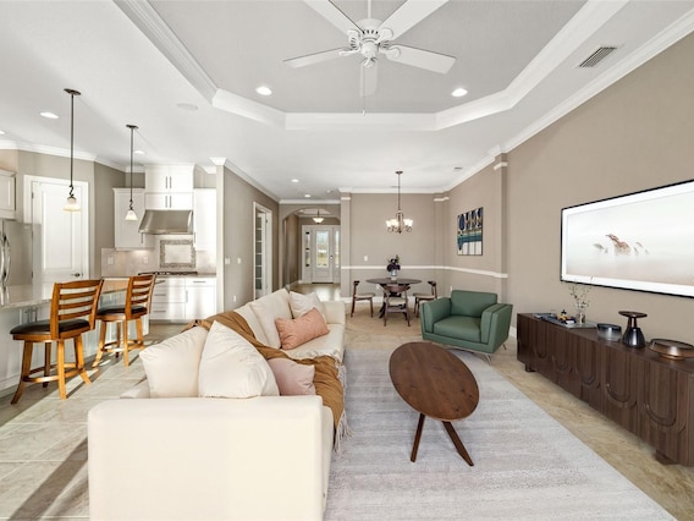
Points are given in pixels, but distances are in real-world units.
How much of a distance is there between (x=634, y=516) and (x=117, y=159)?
24.6 feet

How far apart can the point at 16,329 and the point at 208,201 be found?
351 centimetres

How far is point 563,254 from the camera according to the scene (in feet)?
11.0

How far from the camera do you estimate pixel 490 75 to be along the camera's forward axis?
3.06m

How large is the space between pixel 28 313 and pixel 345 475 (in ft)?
10.7

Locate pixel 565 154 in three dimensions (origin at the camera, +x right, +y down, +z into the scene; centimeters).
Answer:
(243, -117, 338)

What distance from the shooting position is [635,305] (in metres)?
2.51

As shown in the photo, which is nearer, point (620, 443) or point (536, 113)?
point (620, 443)

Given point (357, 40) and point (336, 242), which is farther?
point (336, 242)

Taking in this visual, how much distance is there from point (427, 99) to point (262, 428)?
11.8ft

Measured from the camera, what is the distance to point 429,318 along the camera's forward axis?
13.0 ft

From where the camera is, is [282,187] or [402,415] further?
[282,187]

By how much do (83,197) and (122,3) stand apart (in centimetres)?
444

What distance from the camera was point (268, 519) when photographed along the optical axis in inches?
51.9

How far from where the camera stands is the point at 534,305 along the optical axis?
398cm

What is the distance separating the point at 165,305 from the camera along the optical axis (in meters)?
5.72

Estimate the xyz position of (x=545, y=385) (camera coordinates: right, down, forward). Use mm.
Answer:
(1939, 1217, 2968)

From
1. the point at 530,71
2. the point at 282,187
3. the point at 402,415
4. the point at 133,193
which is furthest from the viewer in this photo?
the point at 282,187

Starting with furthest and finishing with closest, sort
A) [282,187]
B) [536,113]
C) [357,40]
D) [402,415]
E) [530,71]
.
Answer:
[282,187] → [536,113] → [530,71] → [402,415] → [357,40]

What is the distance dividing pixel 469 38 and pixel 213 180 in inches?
204

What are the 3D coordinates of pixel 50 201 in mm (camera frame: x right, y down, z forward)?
(-4645, -934, 5276)

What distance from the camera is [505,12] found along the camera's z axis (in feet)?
7.30

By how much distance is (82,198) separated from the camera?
5476 mm
